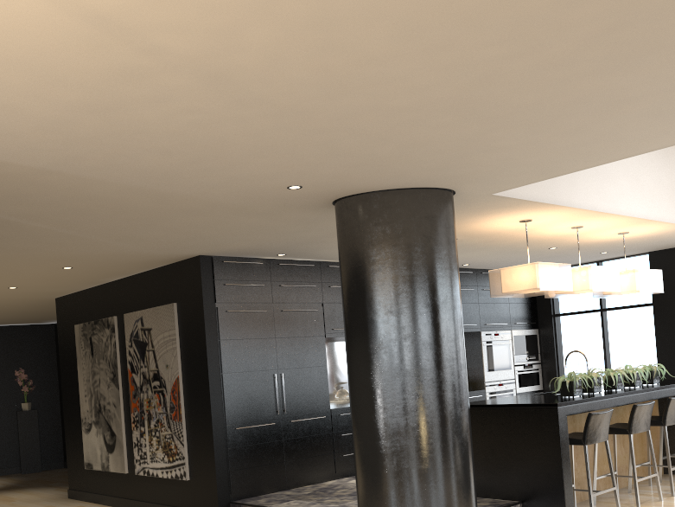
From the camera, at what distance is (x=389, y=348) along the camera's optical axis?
17.7ft

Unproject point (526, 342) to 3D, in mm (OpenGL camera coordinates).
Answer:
(2830, -1316, -11279)

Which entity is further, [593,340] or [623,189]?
[593,340]

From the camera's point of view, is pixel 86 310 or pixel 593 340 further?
pixel 593 340

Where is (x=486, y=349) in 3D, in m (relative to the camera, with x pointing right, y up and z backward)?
(2.09, -1.33, -10.60)

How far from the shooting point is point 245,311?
8.01m

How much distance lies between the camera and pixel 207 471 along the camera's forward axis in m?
7.57

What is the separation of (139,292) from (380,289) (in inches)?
163

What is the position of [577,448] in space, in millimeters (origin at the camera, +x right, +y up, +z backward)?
(2368, -1906, -7286)

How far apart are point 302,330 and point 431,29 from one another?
578 centimetres

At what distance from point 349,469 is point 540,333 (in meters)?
4.34

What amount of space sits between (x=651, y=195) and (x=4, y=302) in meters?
8.32

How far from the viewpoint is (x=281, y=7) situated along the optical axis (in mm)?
2737

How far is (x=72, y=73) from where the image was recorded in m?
3.15

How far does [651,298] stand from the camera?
10.4 m

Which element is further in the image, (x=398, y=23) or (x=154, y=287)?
(x=154, y=287)

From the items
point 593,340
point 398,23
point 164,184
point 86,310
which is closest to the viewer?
point 398,23

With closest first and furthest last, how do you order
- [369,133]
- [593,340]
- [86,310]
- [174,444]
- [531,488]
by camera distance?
[369,133] < [531,488] < [174,444] < [86,310] < [593,340]

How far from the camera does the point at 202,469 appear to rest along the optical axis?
7639mm

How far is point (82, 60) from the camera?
304 cm

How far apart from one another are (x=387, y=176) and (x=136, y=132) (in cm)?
181

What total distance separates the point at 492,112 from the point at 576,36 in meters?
0.87

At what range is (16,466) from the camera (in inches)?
542
